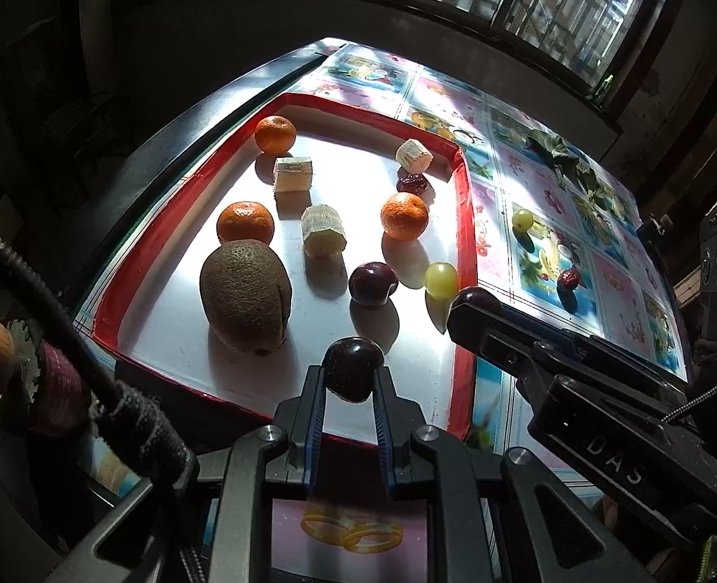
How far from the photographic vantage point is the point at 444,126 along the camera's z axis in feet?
1.216

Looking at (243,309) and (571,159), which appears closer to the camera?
(243,309)

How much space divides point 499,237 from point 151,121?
1.882m

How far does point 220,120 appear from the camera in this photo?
0.257 meters

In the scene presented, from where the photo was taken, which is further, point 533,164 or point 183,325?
point 533,164

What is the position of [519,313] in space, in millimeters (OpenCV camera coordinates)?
(81, 11, 138)

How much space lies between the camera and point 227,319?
0.428ft

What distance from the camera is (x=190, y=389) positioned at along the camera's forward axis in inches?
4.46

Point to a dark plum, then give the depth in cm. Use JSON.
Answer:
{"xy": [355, 368], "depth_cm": 11.9}

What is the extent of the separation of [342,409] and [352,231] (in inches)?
4.96

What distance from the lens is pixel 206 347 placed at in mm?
152

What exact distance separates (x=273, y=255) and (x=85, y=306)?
139 millimetres

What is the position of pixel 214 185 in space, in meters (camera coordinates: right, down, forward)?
(-0.111, -0.082, 0.208)

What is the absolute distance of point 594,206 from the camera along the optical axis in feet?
1.340

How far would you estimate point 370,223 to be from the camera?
0.755 ft

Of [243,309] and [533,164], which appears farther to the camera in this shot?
[533,164]

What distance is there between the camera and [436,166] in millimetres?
296

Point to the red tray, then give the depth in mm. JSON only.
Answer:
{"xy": [465, 238], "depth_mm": 220}

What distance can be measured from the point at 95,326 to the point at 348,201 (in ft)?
0.652
